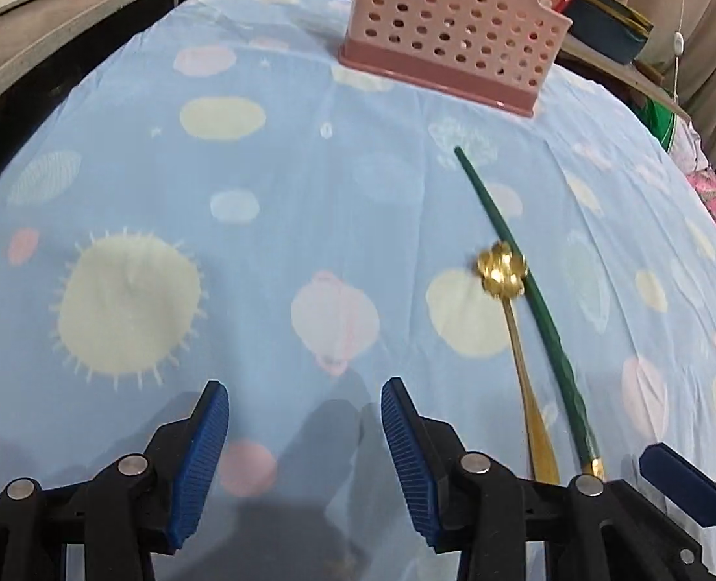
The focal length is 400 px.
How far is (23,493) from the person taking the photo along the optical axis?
5.3 cm

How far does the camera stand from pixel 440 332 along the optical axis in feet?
0.534

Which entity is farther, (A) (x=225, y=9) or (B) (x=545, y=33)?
(A) (x=225, y=9)

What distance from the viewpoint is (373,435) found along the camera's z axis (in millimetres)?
132

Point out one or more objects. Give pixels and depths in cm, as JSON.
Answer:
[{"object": "gold flower-bowled spoon", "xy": [517, 329], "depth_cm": 17.3}, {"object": "green chopstick", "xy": [530, 290], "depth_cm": 18.6}, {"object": "pink perforated plastic holder", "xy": [452, 24], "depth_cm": 25.8}, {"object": "blue spotted tablecloth", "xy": [302, 173], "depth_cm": 19.9}]

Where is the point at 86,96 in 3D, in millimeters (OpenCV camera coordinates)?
(-187, -139, 209)

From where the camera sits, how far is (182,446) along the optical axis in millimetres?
81

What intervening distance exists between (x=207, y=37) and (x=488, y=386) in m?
0.341

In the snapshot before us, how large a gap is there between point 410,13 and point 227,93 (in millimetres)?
155

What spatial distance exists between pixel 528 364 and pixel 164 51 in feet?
1.110

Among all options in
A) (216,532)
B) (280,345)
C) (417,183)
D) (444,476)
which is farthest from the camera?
(417,183)

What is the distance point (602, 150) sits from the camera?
32.6 cm

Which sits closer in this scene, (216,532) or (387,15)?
(216,532)

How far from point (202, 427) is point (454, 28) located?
316mm

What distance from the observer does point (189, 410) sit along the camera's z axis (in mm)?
121

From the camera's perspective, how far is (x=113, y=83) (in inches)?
8.68

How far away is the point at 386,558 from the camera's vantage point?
0.108 meters

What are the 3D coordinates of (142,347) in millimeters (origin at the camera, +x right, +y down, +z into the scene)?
(-77, 21, 128)
